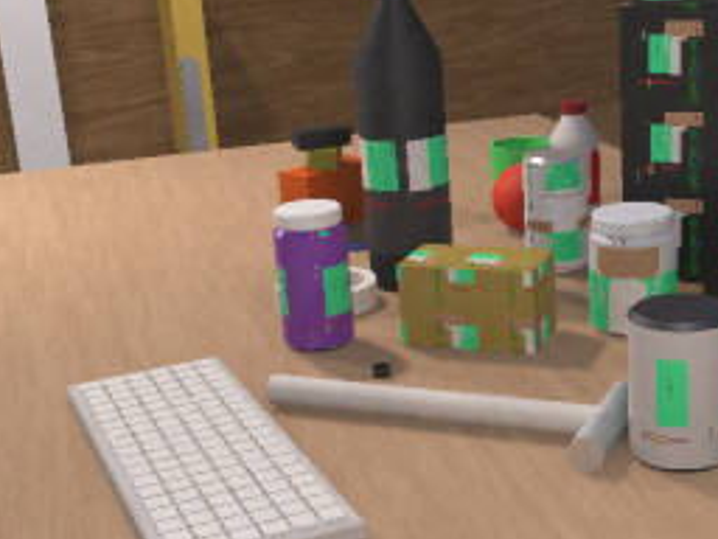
1. Estimate how far from the lens the hammer at [469, 411] is. Answer in a sentence.
Measured from the camera, the hammer at [469, 411] is 98.9 cm away.
2. The spot at [368, 200] vs the spot at [497, 414]: is the first one nearer the camera?
No.
3. How far is the hammer at [469, 411] away from the can at [556, 206]? Answer in a sentence.
distance from the hammer at [469, 411] to the can at [556, 206] is roughly 40.3 cm
4. Estimate how far from the lens the can at [556, 206] is. Answer in a sentence.
The z-distance from the camera to the can at [556, 206] is 133.4 cm.
